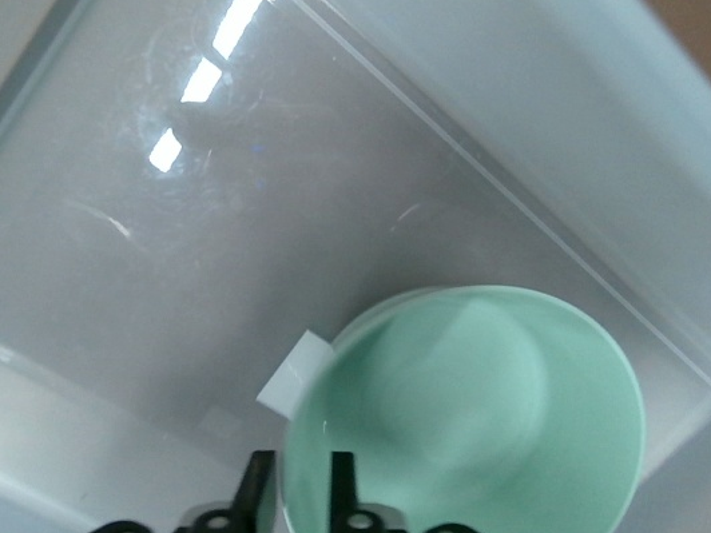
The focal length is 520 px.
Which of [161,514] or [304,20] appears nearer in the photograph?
[304,20]

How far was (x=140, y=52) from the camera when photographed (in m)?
0.165

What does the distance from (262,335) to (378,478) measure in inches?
2.89

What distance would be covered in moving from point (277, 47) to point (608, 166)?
12.8 cm

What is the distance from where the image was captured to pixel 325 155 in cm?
18.2

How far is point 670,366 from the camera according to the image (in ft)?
0.753

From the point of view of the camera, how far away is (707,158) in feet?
0.664

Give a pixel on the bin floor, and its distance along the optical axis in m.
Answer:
(173, 267), 0.186 m

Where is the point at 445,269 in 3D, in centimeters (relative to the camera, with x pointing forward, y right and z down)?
(20.1, 3.4, 0.1)

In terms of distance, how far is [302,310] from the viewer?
0.198 metres

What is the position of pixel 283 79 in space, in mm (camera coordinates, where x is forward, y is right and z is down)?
(173, -24, -62)

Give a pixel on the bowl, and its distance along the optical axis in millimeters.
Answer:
(479, 426), 205 millimeters

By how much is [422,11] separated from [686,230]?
13.5cm

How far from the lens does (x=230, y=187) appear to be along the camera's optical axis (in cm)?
18.1

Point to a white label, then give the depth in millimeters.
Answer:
(292,373), 204 millimeters

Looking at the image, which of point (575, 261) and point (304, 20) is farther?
point (575, 261)

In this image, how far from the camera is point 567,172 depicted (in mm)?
197

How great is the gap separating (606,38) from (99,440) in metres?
0.239

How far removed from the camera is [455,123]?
0.185 meters
